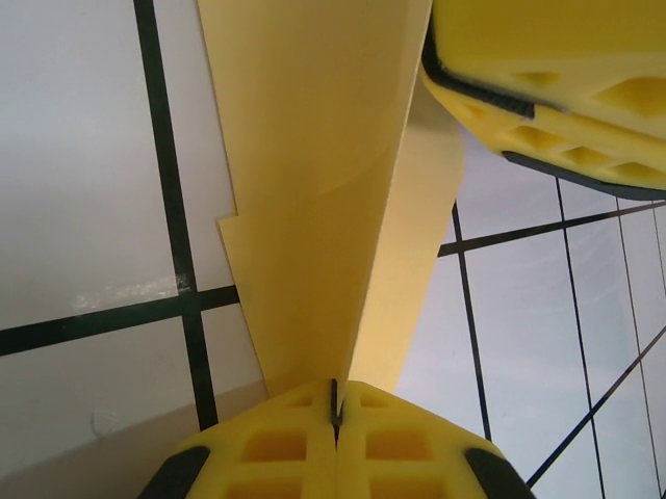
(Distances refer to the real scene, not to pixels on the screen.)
How far is point (75, 356) from point (71, 397)?
Answer:
~0.7 cm.
Are the camera and point (71, 397) more than 11 cm apart? Reply YES or NO.
Answer:
NO.
Give me the depth of point (241, 291).
Answer:
~9.0 cm.
What's the distance from my viewpoint to point (298, 452)?
Answer:
~7.2 cm.
Give me the depth of point (75, 356).
Answer:
~6.9 cm.
depth from camera for point (532, 138)
Answer:
~8.3 cm.
